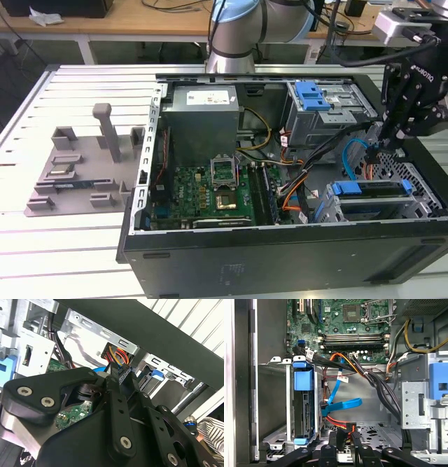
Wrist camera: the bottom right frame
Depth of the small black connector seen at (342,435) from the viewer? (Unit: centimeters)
15.6 centimeters
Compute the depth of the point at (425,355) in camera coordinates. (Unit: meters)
0.181 meters
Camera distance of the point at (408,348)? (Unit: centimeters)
29.0 centimeters
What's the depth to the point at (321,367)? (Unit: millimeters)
293 millimeters
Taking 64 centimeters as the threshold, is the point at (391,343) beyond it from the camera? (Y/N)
N
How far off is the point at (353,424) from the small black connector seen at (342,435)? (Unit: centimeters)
5.0 centimeters
